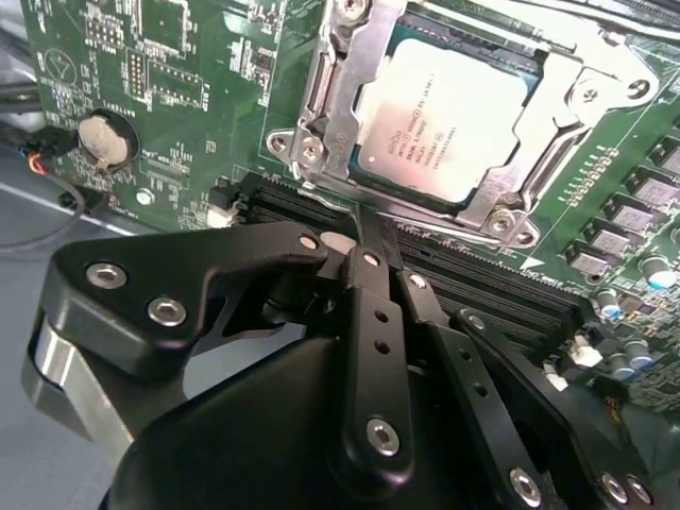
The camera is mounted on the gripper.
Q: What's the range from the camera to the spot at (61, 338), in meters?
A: 0.070 m
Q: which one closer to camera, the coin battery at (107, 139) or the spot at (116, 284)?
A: the spot at (116, 284)
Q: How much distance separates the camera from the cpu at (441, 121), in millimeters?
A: 127 mm
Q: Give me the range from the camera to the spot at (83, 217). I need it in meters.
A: 0.188 m
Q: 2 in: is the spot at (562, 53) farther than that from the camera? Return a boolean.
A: true
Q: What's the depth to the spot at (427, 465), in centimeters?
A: 7.2 cm
